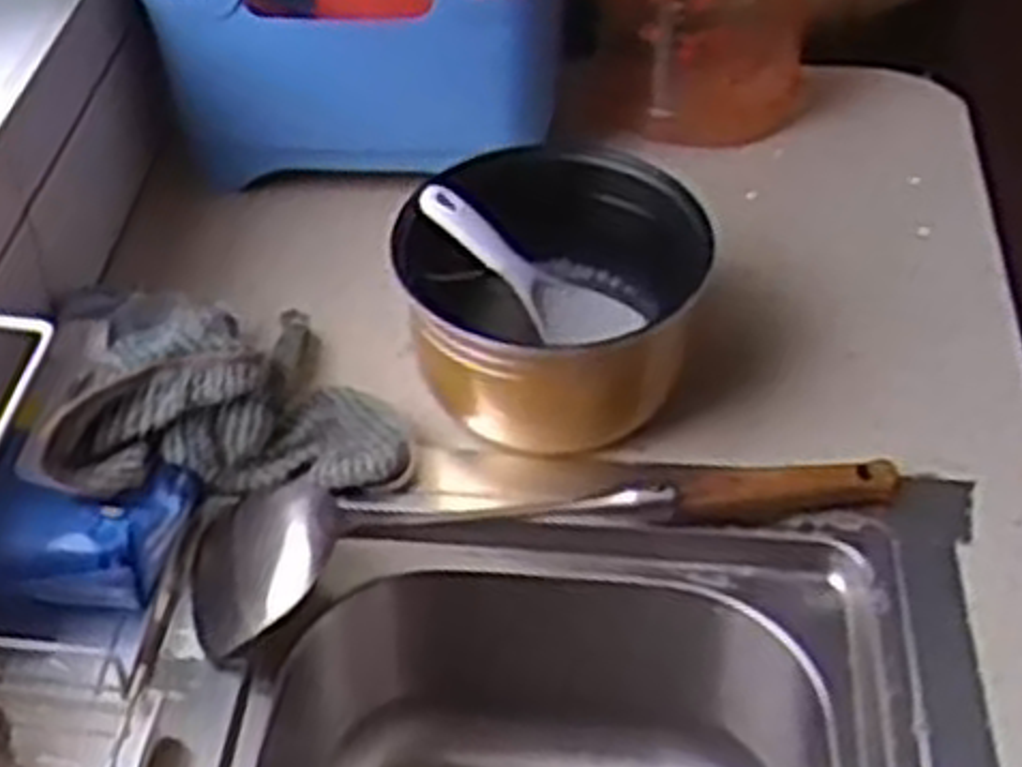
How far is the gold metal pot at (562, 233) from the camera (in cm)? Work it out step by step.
Opposite edges: (388, 259), (714, 259)
Physical size ~ 19.0 cm
Size in the image = 714 - 388 = 326 px
Focal length ~ 1480 px
Depth = focal length * physical size / size in the image = 1480 * 19.0 / 326 = 86.3 cm
